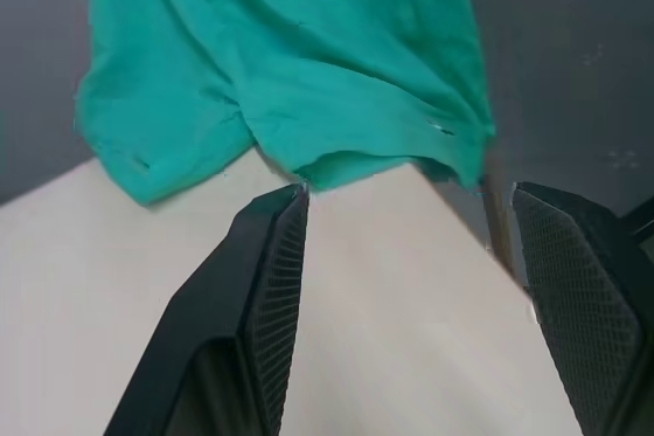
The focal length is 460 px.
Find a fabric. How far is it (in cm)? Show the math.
Position in the image: (273, 12)
Endpoints: (92, 39), (477, 39)
Apparent size = 477 - 92 = 385 px
Real size ≈ 31.4 cm
Depth = focal length * real size / apparent size = 460 * 31.4 / 385 = 37.5 cm
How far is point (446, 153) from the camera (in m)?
0.361
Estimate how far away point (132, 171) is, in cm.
36.6
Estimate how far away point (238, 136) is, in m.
0.377
